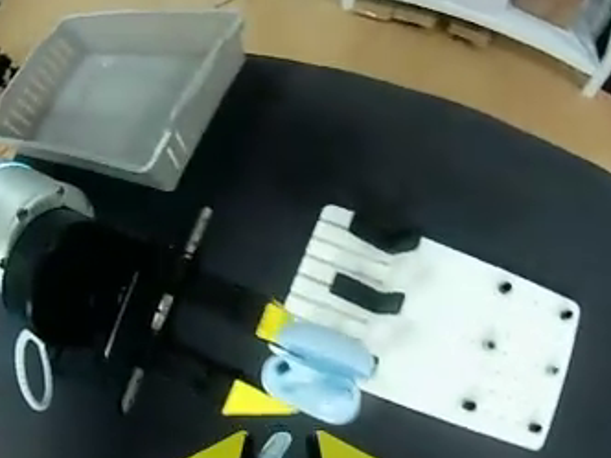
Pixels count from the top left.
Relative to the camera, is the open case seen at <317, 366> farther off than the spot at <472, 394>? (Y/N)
N
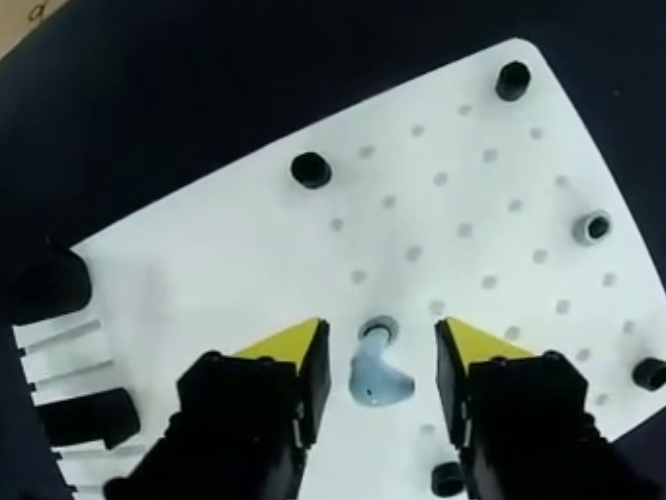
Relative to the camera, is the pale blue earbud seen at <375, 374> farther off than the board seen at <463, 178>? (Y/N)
N
